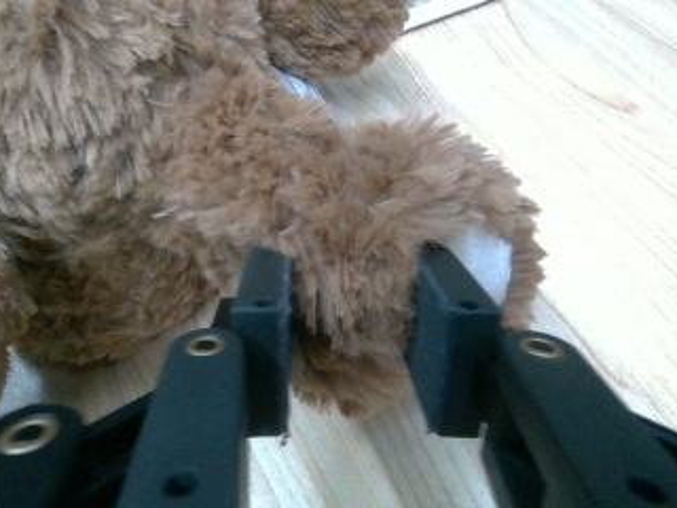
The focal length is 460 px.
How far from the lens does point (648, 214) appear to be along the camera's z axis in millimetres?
192

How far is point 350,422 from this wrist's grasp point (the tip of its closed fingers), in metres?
0.062

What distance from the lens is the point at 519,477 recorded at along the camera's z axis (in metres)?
0.066

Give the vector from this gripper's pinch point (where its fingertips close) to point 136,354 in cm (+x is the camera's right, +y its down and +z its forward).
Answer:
(-7.1, 2.9, 4.4)

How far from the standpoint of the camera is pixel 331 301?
8.4 cm

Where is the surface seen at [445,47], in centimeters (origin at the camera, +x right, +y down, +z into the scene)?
(5.4, -10.6, 24.0)

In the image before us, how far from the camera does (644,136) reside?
21.2 centimetres

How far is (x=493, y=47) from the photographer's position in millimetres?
240

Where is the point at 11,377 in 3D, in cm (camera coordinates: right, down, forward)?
(-11.7, 4.4, 15.4)

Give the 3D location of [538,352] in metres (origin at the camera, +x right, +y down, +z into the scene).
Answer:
(0.030, 0.015, 0.072)

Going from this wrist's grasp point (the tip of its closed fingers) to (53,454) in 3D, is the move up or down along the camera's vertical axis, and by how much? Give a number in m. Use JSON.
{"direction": "down", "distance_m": 0.017}

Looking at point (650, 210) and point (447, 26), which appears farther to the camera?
point (447, 26)

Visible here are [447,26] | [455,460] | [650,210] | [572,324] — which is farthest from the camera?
[447,26]

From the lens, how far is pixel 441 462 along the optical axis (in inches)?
5.75

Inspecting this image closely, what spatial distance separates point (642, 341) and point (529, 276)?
0.271ft

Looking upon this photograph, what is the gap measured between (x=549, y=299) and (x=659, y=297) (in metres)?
0.039

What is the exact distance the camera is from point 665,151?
0.683 ft

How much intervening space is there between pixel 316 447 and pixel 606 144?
0.176m

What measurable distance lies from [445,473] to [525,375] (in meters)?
0.095

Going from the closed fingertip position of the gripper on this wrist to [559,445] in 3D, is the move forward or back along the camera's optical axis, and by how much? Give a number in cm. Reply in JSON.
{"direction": "back", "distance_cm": 6.0}

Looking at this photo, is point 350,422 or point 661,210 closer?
point 350,422

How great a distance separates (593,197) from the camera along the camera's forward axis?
196 mm

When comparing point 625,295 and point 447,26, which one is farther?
point 447,26

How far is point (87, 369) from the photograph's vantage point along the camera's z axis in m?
0.156

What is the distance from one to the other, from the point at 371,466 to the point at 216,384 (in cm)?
10.0

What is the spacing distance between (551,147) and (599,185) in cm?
2.6

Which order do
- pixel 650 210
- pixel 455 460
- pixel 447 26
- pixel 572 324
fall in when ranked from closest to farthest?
1. pixel 455 460
2. pixel 572 324
3. pixel 650 210
4. pixel 447 26
